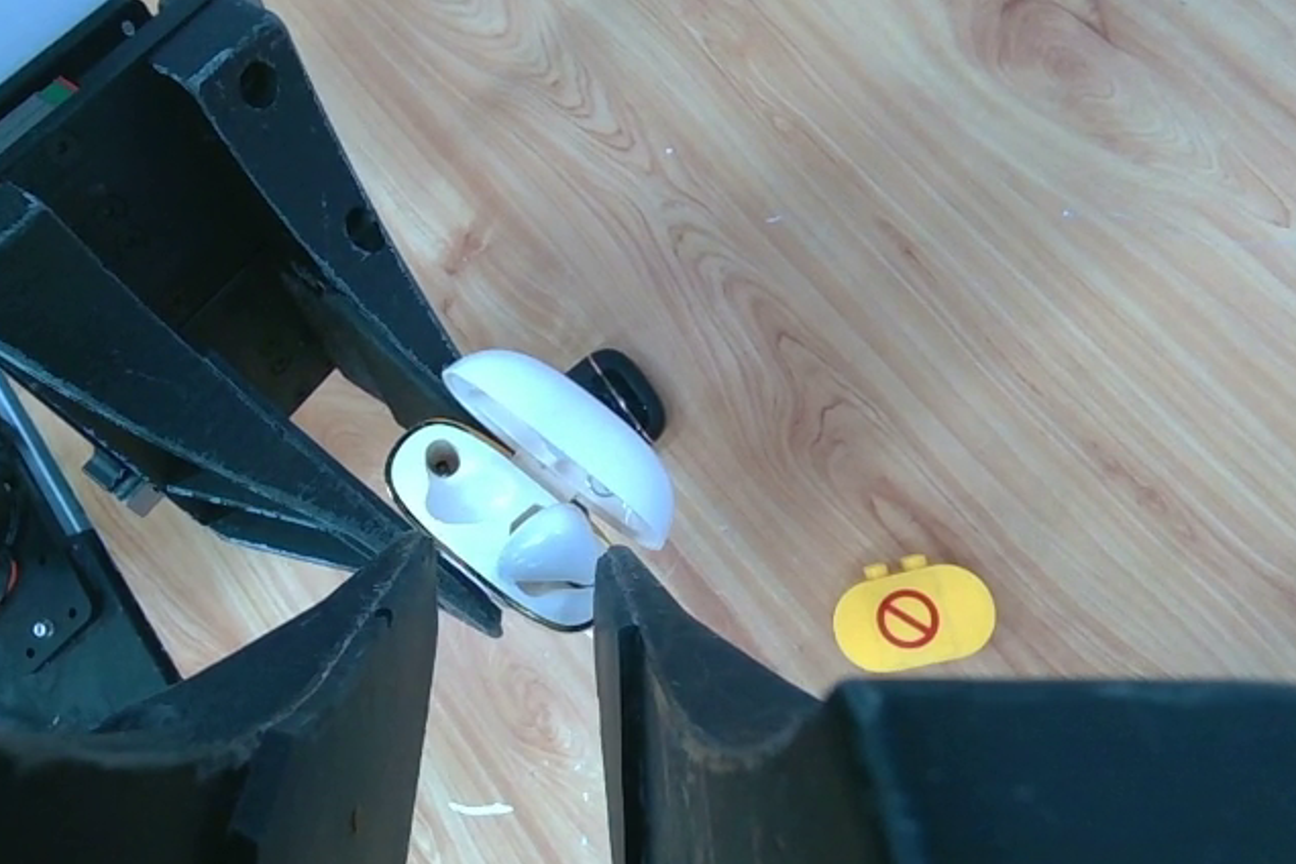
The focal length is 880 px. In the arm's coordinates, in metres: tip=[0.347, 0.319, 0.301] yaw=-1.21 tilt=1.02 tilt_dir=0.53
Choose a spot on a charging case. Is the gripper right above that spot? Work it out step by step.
Charging case: at (504, 488)
Where the gripper would land: (706, 552)
Gap right in the image ≈ -0.008 m
Gap up in the image ≈ 0.013 m
Image right, in the arm's axes = (cos(yaw), sin(yaw)) = (cos(-1.21), sin(-1.21)) = (0.353, -0.936)
Image up, in the arm's axes = (-sin(yaw), cos(yaw)) = (0.936, 0.353)
Move = gap right · image right + gap up · image up = -0.008 · (0.353, -0.936) + 0.013 · (0.936, 0.353) = (0.009, 0.012) m
Goal = tip + move = (0.347, 0.319) + (0.009, 0.012) = (0.356, 0.331) m
Distance to move = √(0.009² + 0.012²) = 0.015 m
Lined up (within 0.02 m)? 0.015 < 0.02, so yes
